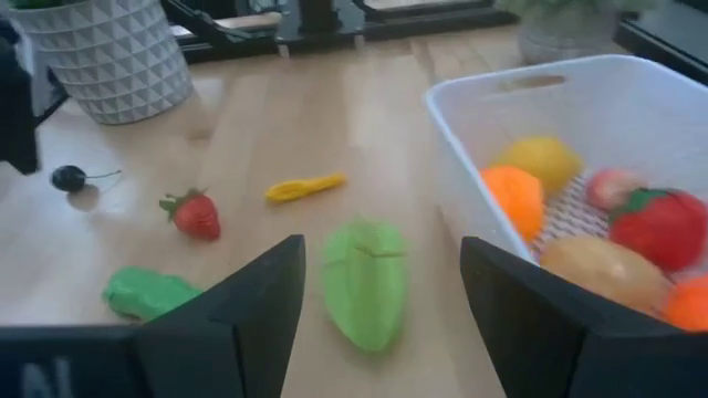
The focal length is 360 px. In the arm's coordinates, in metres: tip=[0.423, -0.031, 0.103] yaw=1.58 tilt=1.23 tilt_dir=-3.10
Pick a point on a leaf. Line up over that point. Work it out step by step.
Leaf: pixel (367, 280)
Going straight down, the gripper lands: below the picture
Offset right in the picture: about -0.011 m
Offset up in the picture: about 0.047 m
Picture right, in the arm's axes = (cos(yaw), sin(yaw)) = (cos(1.58), sin(1.58)) = (-0.009, 1.000)
Picture up, in the arm's axes = (-sin(yaw), cos(yaw)) = (-1.000, -0.009)
Move = offset right * picture right + offset up * picture up = -0.011 * (-0.009, 1.000) + 0.047 * (-1.000, -0.009) = (-0.047, -0.011) m
Target = tip + move = (0.423, -0.031) + (-0.047, -0.011) = (0.376, -0.042) m
Length of the move = sqrt((-0.047)^2 + (-0.011)^2) = 0.048 m
Lined up before moving (within 0.02 m)? 0.048 >= 0.02, so no
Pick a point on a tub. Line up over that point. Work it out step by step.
Tub: pixel (575, 111)
Going straight down, the gripper lands: below the picture
Offset right in the picture: about 0.146 m
Offset up in the picture: about 0.164 m
Picture right, in the arm's axes = (cos(yaw), sin(yaw)) = (cos(1.58), sin(1.58)) = (-0.009, 1.000)
Picture up, in the arm's axes = (-sin(yaw), cos(yaw)) = (-1.000, -0.009)
Move = offset right * picture right + offset up * picture up = 0.146 * (-0.009, 1.000) + 0.164 * (-1.000, -0.009) = (-0.165, 0.145) m
Target = tip + move = (0.423, -0.031) + (-0.165, 0.145) = (0.258, 0.114) m
Length of the move = sqrt((-0.165)^2 + 0.145^2) = 0.220 m
Lined up before moving (within 0.02 m)? 0.220 >= 0.02, so no
